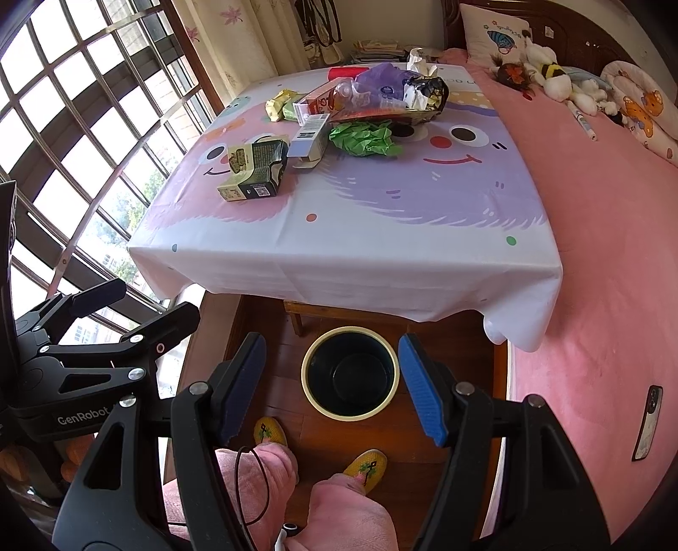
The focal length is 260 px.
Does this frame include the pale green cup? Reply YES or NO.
NO.
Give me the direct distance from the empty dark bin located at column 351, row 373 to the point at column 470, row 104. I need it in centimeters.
86.2
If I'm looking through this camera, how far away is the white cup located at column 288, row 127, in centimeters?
No white cup in this image.
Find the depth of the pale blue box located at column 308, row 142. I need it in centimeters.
34.3
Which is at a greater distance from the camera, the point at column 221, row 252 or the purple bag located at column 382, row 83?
purple bag located at column 382, row 83
